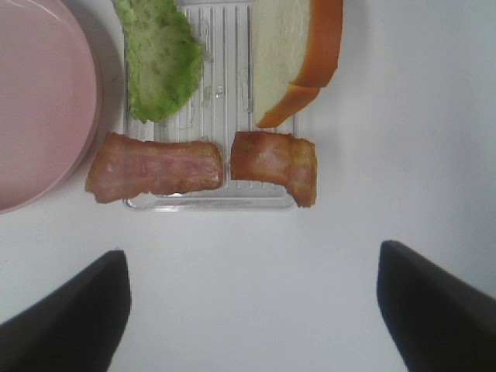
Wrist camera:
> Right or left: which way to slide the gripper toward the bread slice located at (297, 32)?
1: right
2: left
1: right
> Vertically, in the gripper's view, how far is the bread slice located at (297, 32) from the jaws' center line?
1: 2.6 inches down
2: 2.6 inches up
2: 2.6 inches up
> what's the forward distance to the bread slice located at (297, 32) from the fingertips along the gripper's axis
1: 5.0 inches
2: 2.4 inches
1: 5.0 inches
